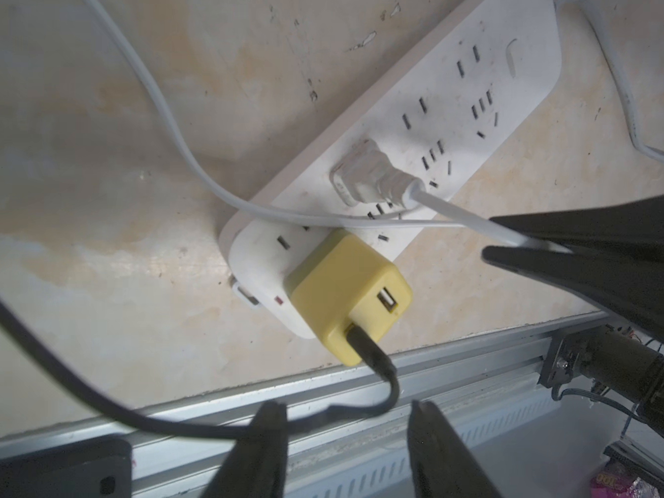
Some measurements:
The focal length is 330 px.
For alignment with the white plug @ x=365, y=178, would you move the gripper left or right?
Right.

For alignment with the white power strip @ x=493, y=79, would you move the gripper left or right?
Right.

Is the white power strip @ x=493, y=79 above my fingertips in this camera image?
Yes.

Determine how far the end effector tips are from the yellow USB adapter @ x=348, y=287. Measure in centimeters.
4.8cm.

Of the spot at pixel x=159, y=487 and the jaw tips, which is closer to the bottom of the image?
The spot at pixel x=159, y=487.

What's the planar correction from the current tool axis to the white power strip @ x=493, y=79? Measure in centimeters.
Right 9.1cm, up 6.7cm.

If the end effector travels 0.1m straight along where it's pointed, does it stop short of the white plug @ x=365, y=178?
No.

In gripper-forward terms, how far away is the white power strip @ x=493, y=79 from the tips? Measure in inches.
5.4in.

